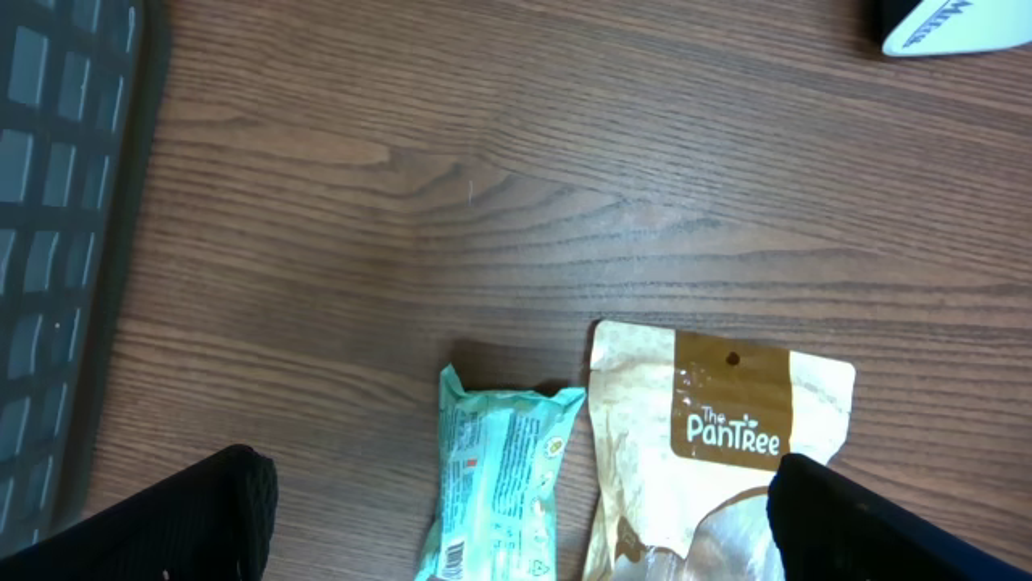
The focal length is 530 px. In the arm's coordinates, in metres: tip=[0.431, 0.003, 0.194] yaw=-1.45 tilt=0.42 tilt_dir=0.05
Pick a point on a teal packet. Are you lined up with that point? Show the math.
Teal packet: at (503, 428)
Spot straight below the gripper: (504, 338)
Offset right in the image ≈ 0.000 m
Offset up in the image ≈ -0.042 m
Image right, in the arm's axes = (cos(yaw), sin(yaw)) = (cos(-1.45), sin(-1.45)) = (0.121, -0.993)
Image up, in the arm's axes = (-sin(yaw), cos(yaw)) = (0.993, 0.121)
Move = offset right × image right + offset up × image up = 0.000 × (0.121, -0.993) + (-0.042) × (0.993, 0.121) = (-0.042, -0.005) m
New position = tip + move = (0.431, 0.003) + (-0.042, -0.005) = (0.389, -0.002) m
Distance to move = √((-0.042)² + (-0.005)²) = 0.042 m
Lined up (within 0.02 m)? 0.042 ≥ 0.02, so no
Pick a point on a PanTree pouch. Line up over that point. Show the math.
PanTree pouch: at (707, 404)
Spot straight below the gripper: (504, 338)
Offset right in the image ≈ 0.106 m
Offset up in the image ≈ -0.030 m
Image right, in the arm's axes = (cos(yaw), sin(yaw)) = (cos(-1.45), sin(-1.45)) = (0.121, -0.993)
Image up, in the arm's axes = (-sin(yaw), cos(yaw)) = (0.993, 0.121)
Move = offset right × image right + offset up × image up = 0.106 × (0.121, -0.993) + (-0.030) × (0.993, 0.121) = (-0.017, -0.109) m
New position = tip + move = (0.431, 0.003) + (-0.017, -0.109) = (0.414, -0.106) m
Distance to move = √((-0.017)² + (-0.109)²) = 0.110 m
Lined up before the move (within 0.02 m)? 0.110 ≥ 0.02, so no
